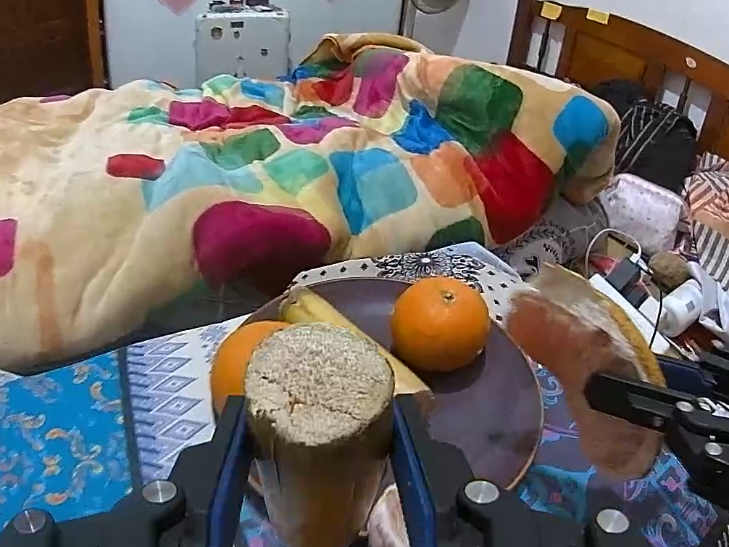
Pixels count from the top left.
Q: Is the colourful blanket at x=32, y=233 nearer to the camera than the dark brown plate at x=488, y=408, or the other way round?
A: The dark brown plate is the nearer one.
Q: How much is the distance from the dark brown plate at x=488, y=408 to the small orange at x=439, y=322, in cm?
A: 6.2 centimeters
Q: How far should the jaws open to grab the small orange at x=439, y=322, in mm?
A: Roughly 62 millimeters.
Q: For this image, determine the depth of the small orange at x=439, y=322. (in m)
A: It's roughly 0.256 meters from the lens.
